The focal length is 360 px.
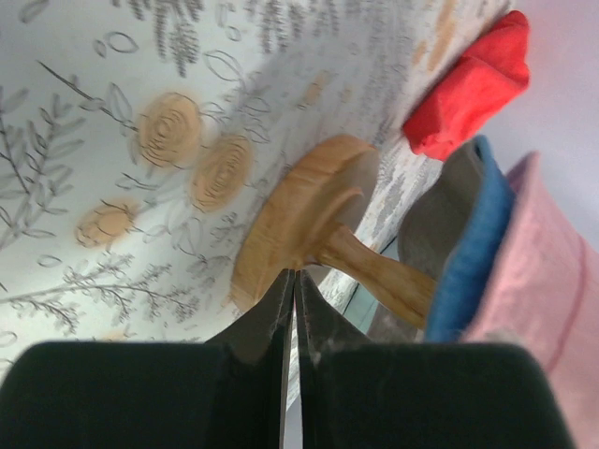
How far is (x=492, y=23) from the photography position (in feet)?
1.441

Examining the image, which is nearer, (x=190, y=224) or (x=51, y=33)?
(x=51, y=33)

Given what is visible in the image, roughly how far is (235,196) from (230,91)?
57 mm

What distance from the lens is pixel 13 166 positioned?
91 millimetres

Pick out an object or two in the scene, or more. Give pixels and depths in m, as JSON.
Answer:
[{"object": "grey hat", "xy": [432, 210], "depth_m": 0.252}, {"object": "wooden stand", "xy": [304, 220], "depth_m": 0.215}, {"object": "blue hat", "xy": [473, 248], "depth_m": 0.145}]

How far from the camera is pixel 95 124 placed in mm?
103

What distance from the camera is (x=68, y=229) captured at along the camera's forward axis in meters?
0.114

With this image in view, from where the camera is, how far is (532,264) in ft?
0.483

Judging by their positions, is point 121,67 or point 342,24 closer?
point 121,67

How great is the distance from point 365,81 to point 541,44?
16.93 inches

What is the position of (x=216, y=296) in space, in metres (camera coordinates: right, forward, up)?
(-0.053, 0.225, -0.041)

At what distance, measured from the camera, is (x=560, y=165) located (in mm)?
656

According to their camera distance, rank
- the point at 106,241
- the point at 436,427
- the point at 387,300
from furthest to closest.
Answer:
the point at 387,300 > the point at 106,241 > the point at 436,427

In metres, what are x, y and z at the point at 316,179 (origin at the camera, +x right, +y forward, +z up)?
(0.008, 0.207, 0.028)

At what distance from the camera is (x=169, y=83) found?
115mm

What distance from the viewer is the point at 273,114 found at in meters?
0.171

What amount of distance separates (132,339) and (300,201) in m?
0.111

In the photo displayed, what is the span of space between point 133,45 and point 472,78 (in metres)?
0.380
